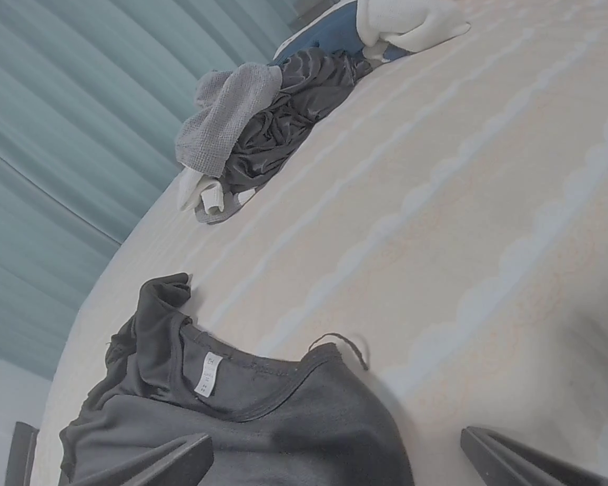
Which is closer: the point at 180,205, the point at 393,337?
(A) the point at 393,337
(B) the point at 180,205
A
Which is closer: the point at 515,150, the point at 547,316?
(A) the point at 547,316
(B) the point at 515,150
A
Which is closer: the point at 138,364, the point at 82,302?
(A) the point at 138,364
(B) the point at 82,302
A
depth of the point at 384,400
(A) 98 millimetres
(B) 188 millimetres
A
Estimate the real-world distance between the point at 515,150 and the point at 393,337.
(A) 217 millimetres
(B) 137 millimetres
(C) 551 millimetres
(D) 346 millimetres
B
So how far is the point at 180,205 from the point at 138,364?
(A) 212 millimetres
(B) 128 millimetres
A
